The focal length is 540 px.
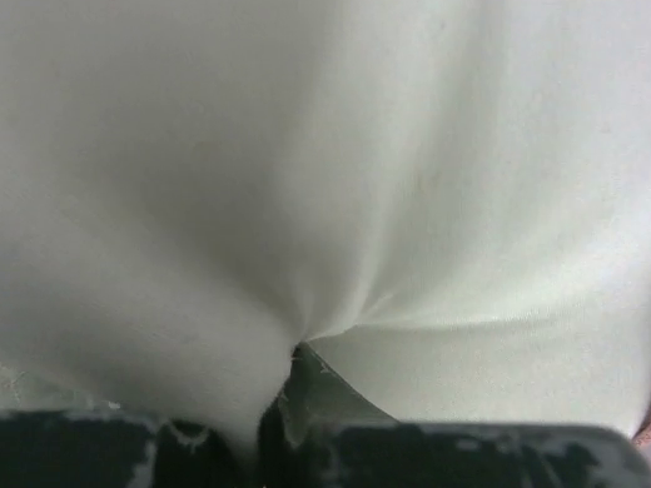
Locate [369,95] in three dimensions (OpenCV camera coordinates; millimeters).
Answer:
(12, -41, 153)

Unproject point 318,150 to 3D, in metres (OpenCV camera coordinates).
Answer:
(-0.002, -0.026, 0.152)

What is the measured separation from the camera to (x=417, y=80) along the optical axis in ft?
0.517

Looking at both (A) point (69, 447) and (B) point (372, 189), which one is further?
(B) point (372, 189)

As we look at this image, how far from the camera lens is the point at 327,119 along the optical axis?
0.495 ft

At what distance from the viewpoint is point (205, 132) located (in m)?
0.141

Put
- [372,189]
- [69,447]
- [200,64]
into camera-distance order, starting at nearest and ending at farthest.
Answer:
[69,447] < [200,64] < [372,189]

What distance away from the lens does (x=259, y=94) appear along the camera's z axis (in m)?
0.144

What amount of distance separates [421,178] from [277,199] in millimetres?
46

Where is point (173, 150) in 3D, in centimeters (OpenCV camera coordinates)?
(-4.1, -2.5, 14.0)

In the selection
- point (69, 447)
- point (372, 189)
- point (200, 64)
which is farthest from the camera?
point (372, 189)

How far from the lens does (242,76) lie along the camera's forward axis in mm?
141

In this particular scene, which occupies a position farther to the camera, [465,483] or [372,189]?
[372,189]

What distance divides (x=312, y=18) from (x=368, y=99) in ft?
0.088

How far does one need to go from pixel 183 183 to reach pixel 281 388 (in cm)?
7.4

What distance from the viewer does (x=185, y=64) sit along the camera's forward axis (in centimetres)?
13.6

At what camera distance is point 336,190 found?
157 millimetres

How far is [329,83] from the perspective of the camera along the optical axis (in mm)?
149

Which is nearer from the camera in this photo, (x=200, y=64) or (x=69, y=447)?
(x=69, y=447)

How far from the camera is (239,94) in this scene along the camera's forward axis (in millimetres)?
142

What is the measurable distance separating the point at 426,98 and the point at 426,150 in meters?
0.015

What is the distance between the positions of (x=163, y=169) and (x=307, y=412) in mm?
88
